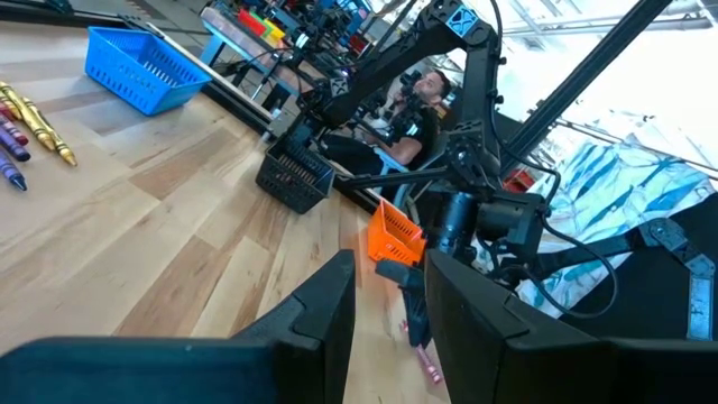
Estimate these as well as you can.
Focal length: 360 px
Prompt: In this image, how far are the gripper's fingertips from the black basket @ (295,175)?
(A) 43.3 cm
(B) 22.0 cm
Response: (A)

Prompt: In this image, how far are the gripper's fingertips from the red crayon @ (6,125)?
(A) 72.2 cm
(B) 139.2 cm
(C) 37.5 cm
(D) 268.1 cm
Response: (C)

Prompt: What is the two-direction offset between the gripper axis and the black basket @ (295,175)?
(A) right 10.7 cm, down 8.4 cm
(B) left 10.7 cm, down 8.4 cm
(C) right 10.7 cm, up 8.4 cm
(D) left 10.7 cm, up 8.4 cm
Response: (B)

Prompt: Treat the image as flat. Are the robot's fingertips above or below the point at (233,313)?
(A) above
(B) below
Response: (A)

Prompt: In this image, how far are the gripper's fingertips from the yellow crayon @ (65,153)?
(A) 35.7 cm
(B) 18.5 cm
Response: (A)

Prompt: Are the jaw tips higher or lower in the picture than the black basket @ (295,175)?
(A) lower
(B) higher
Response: (A)

